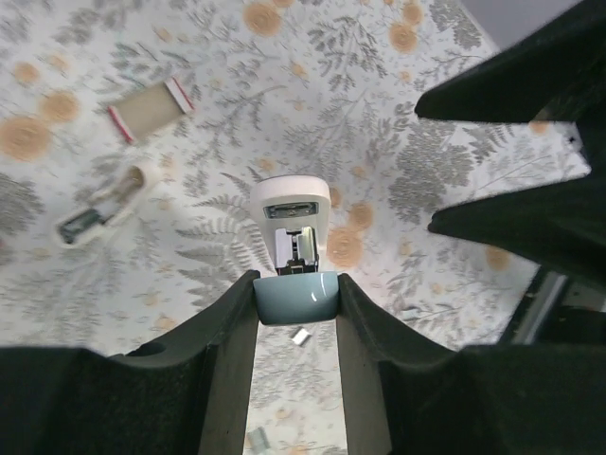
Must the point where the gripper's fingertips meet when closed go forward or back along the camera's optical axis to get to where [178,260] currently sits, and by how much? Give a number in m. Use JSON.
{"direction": "forward", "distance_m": 0.196}

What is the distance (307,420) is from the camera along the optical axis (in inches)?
14.56

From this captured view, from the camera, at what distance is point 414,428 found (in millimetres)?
54

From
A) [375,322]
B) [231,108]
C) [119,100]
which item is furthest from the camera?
[231,108]

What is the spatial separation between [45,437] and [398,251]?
0.416 m

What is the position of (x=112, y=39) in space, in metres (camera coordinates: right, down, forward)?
(-0.183, -0.183, 0.346)

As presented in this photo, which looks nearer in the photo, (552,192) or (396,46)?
(552,192)

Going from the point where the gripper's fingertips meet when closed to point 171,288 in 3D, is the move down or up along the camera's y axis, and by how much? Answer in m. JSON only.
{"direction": "down", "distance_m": 0.033}

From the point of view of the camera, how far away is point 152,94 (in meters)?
0.349

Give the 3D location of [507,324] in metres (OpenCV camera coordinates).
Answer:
(0.260, 0.119, 0.470)

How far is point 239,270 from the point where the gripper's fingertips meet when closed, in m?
0.223

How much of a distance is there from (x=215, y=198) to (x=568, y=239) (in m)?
0.297

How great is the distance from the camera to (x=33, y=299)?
303 millimetres

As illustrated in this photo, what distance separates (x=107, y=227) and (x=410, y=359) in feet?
1.069

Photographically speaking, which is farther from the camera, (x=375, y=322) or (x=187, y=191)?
(x=187, y=191)

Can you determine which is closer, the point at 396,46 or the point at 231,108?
the point at 231,108

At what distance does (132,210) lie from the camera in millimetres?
336

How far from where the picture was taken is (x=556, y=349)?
3.5 centimetres

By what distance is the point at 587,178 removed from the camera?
113mm

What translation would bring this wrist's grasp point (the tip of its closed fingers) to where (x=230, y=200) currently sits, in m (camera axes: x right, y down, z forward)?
(-0.070, -0.050, 0.218)

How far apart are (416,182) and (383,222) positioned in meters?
0.070

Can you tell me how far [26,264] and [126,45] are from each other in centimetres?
21.9

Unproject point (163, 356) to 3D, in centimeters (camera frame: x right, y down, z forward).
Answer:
(-2.6, 2.3, 6.8)

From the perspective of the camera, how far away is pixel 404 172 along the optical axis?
441 millimetres

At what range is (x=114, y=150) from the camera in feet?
1.103

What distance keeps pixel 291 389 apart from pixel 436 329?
18.7 centimetres

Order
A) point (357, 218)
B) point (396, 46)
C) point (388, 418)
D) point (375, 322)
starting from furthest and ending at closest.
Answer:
point (396, 46) → point (357, 218) → point (375, 322) → point (388, 418)
